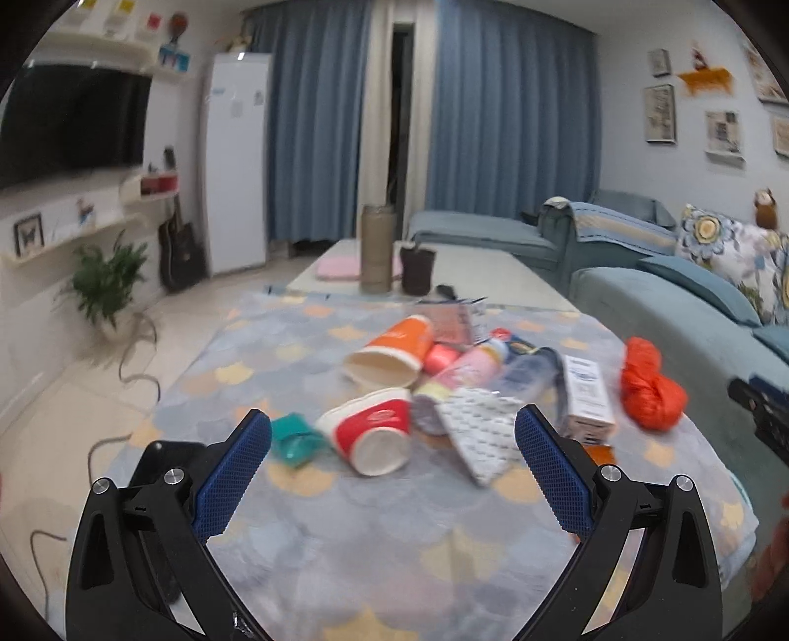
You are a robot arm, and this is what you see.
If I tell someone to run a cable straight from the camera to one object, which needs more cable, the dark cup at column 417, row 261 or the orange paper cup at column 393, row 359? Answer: the dark cup
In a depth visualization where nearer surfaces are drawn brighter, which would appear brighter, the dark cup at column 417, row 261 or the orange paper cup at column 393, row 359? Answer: the orange paper cup
